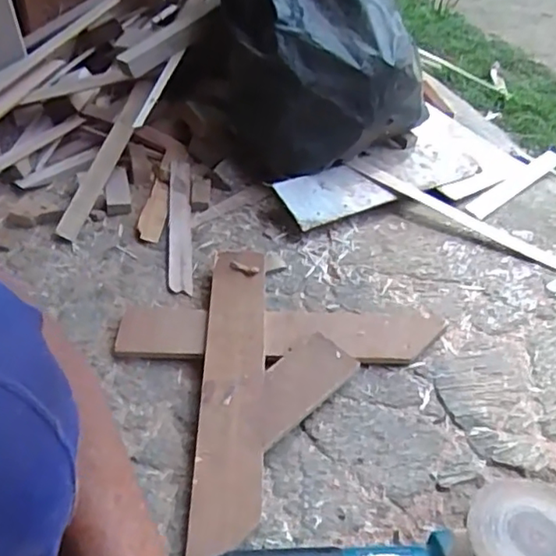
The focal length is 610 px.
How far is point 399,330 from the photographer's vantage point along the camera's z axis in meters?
0.688

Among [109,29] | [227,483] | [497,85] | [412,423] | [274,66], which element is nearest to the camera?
[227,483]

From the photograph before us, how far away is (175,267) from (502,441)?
1.354 ft

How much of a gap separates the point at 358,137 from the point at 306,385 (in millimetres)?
362

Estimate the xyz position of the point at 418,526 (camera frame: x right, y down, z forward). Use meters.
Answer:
(0.124, 0.220, 0.552)

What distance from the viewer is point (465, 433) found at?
0.614 m

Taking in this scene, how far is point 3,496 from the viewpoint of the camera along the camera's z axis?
0.544ft

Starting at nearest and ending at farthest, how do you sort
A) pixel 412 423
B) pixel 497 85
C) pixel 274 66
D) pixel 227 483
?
pixel 227 483, pixel 412 423, pixel 274 66, pixel 497 85

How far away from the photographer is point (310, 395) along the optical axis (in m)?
0.608

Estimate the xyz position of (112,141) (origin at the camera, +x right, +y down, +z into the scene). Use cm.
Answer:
(-23.9, -19.8, 87.2)

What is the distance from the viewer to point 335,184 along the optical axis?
84.4cm

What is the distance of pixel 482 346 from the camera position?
27.51 inches

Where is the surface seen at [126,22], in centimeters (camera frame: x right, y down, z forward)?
(-26.2, -44.3, 103.5)

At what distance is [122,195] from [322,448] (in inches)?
17.42

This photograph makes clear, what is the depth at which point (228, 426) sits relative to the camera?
581mm

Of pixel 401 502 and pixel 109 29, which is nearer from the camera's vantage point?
pixel 401 502

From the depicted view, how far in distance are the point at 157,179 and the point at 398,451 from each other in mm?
495

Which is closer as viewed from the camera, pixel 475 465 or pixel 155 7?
pixel 475 465

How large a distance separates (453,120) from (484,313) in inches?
17.45

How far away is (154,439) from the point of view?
58.6 cm

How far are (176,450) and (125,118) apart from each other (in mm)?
494

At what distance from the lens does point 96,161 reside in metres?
0.853

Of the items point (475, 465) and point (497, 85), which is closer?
point (475, 465)
